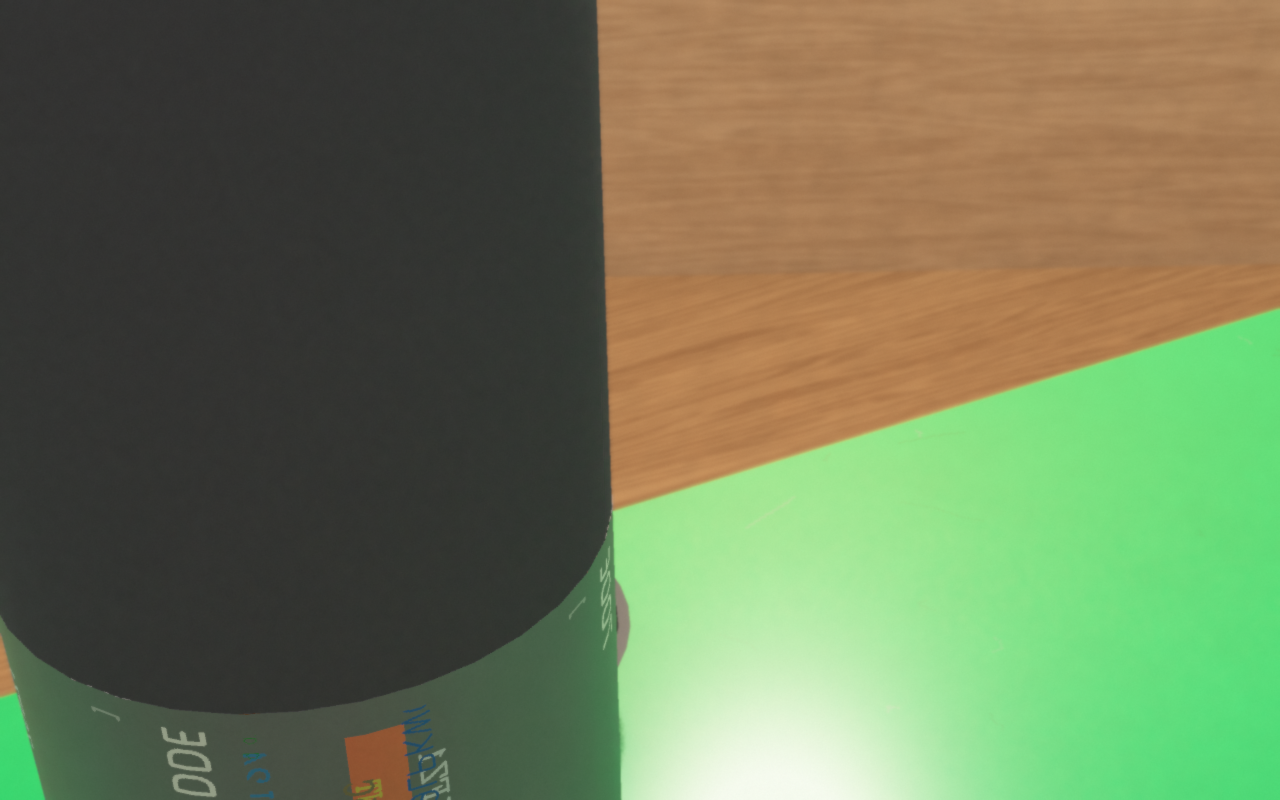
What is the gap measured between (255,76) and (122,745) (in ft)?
0.310

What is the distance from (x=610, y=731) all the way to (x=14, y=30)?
136 millimetres

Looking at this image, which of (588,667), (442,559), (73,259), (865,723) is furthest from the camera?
(865,723)

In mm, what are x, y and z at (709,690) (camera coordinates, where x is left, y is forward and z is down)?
(-18, 453, 73)

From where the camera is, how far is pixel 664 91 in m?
2.379

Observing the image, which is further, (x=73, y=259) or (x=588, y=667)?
(x=588, y=667)

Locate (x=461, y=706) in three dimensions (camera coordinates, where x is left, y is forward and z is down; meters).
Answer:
(0.023, 0.230, 0.039)

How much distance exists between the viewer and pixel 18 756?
0.437 m

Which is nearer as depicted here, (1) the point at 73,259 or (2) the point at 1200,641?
(1) the point at 73,259

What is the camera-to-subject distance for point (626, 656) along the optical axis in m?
0.464

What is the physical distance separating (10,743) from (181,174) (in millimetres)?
301

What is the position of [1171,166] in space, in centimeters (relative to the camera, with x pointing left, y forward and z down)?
(-72.5, 244.6, -31.9)

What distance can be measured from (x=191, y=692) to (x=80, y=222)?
6.4 cm

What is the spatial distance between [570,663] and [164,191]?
93mm

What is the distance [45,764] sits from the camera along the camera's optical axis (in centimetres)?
24.7

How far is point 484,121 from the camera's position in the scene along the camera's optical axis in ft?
0.634

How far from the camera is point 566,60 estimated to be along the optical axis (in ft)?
0.668

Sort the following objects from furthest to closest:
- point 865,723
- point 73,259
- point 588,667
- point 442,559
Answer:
point 865,723 → point 588,667 → point 442,559 → point 73,259

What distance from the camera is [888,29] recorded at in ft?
7.665

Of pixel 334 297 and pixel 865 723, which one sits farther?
pixel 865 723

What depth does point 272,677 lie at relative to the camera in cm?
21.7

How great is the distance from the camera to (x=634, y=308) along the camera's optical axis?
245.0 cm

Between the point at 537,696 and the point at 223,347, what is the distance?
7.2cm
